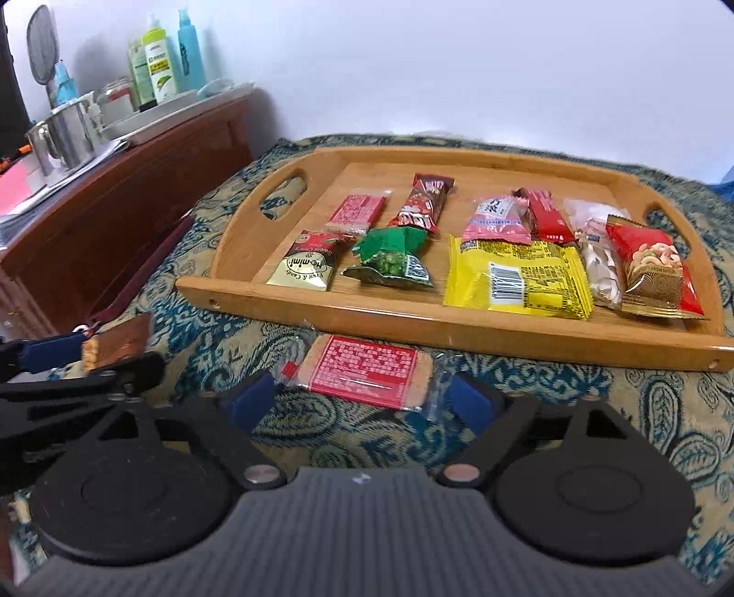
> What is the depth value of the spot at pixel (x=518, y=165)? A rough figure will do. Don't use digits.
thirty-two centimetres
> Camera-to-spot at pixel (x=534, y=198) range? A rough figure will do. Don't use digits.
twenty-four centimetres
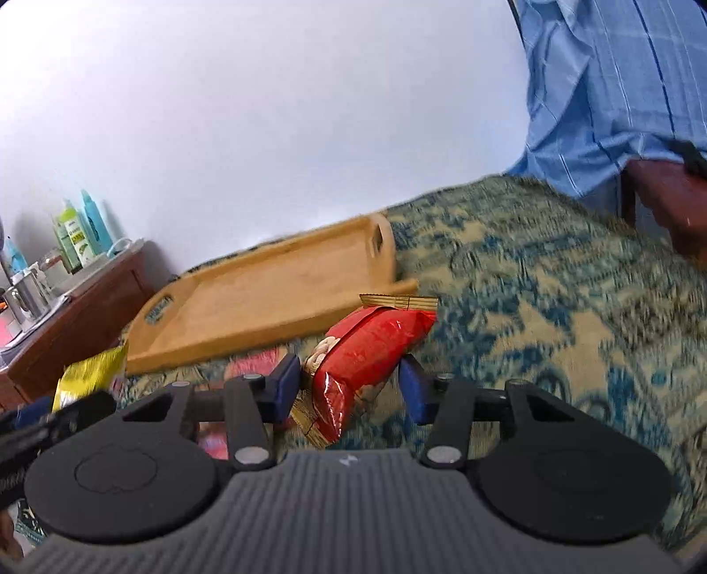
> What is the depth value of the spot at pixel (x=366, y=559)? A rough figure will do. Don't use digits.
three centimetres
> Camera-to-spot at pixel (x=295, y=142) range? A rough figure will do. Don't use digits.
sixty-six centimetres
